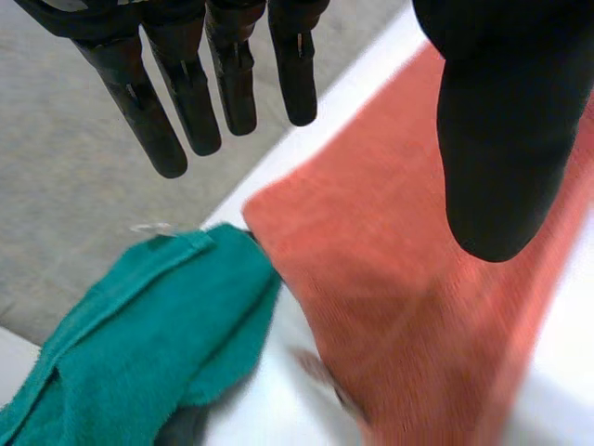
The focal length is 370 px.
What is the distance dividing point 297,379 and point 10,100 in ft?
1.858

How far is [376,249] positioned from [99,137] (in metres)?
0.499

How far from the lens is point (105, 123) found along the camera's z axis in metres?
0.573

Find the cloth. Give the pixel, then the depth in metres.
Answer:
(408, 308), 0.230 metres

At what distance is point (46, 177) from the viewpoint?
0.552 m

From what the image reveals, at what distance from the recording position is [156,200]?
62.9cm

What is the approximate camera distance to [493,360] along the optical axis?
0.178m

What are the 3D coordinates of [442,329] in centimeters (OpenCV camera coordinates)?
(8.1, 5.8, 20.5)

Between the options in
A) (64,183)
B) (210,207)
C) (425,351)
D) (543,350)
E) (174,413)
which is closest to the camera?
(543,350)

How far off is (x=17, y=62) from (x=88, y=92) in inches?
3.59

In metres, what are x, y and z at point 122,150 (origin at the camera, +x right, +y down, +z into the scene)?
(-0.285, -0.124, 0.591)

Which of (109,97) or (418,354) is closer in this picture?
(418,354)

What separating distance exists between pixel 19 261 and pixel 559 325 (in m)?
0.676

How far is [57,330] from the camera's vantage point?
1.121 feet

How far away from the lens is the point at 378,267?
0.892 feet

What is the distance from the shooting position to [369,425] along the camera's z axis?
7.66 inches

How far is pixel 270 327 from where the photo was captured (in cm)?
30.5

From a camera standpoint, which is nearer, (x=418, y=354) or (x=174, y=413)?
(x=418, y=354)
